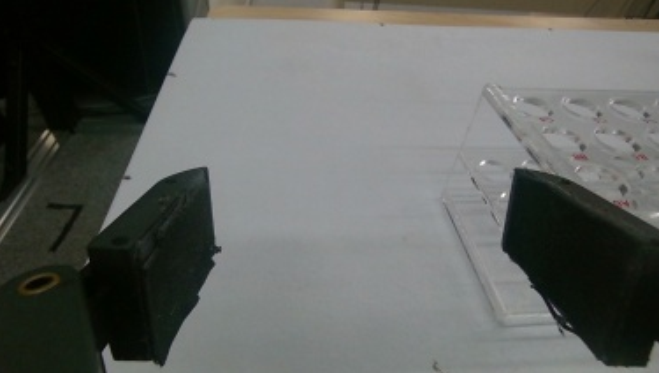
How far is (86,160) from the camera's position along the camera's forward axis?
4.123 feet

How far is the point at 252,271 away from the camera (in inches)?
7.01

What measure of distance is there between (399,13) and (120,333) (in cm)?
52.5

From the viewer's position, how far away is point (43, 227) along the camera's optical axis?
1.05 m

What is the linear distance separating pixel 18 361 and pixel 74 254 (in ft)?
3.80

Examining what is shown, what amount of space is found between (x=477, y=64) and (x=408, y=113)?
12.6cm

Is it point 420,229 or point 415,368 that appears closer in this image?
point 415,368

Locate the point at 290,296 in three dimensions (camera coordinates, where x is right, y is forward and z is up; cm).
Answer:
(-1.7, 17.1, -4.9)

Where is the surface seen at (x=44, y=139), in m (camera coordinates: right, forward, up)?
(-1.005, 1.307, 0.164)

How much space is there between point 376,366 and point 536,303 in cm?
8.3

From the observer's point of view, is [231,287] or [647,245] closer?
[647,245]

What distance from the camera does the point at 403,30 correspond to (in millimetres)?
411

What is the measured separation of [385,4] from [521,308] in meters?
1.56

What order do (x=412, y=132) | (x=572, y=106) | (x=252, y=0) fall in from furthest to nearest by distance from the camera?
1. (x=252, y=0)
2. (x=412, y=132)
3. (x=572, y=106)

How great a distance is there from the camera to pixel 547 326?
0.17m

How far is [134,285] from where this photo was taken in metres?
0.06

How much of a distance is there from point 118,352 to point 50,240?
120.3cm

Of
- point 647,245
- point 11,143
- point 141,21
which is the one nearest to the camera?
point 647,245

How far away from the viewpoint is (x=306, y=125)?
0.27 metres

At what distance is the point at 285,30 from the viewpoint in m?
0.38

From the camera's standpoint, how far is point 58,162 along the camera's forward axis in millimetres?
1238

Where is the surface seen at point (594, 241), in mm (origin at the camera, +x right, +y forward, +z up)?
(53, 77, -11)

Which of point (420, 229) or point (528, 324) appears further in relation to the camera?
point (420, 229)
